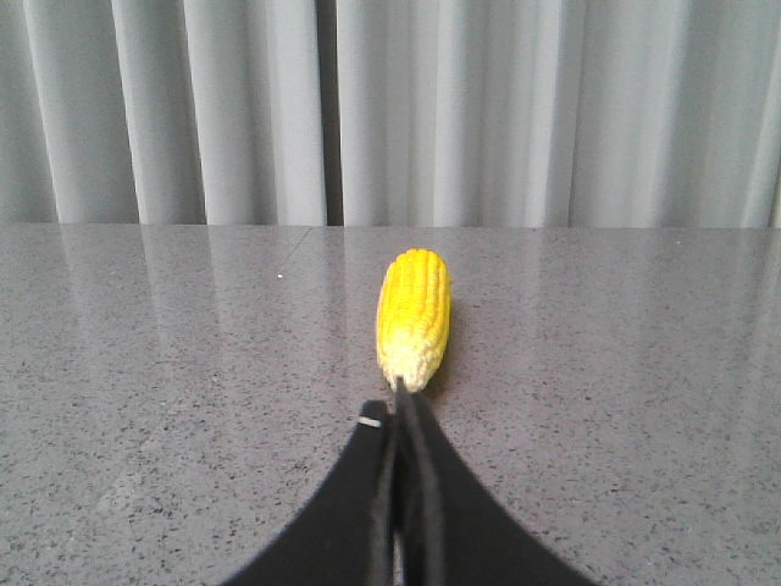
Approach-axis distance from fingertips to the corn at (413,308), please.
9.3 in

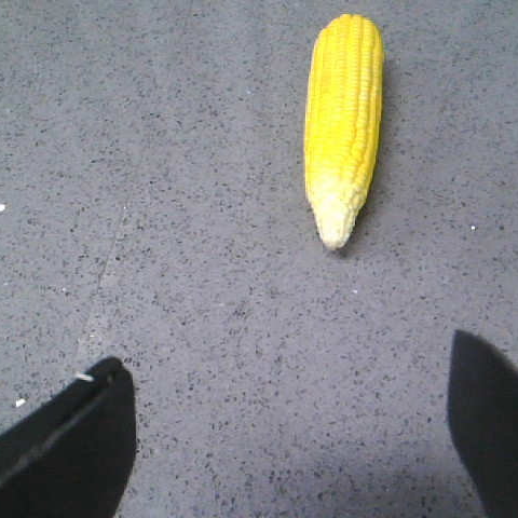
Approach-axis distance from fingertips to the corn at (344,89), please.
9.8 in

